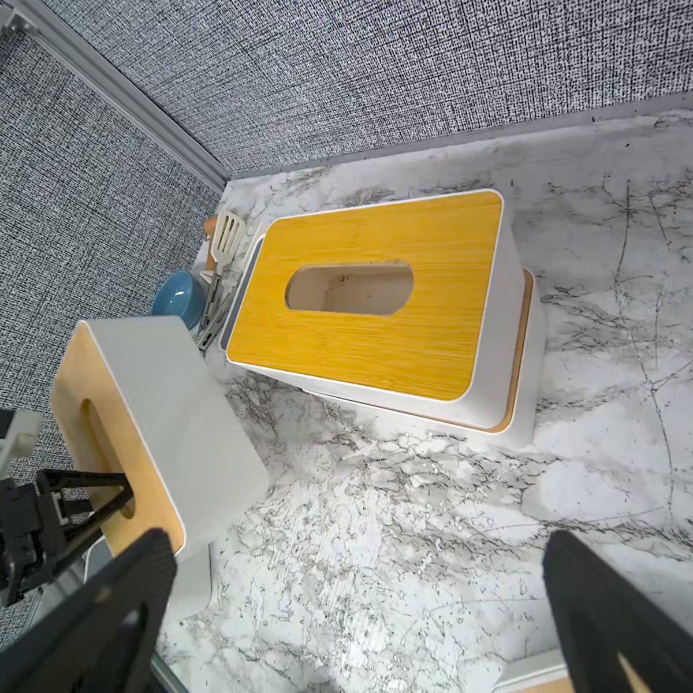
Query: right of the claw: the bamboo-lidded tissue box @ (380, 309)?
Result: Yes
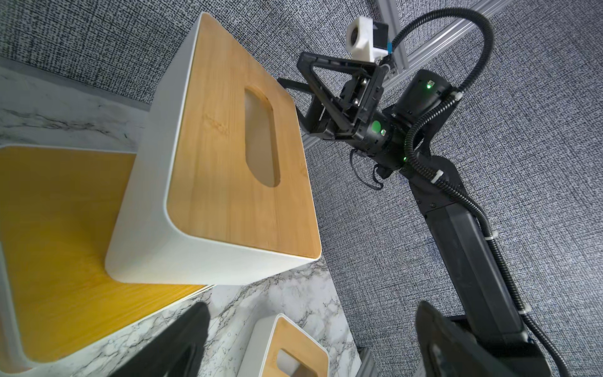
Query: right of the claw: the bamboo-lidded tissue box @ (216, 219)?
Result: No
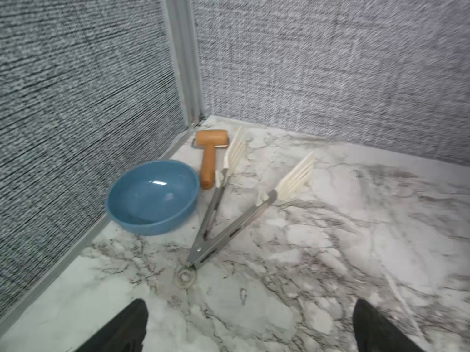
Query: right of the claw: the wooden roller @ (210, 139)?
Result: No
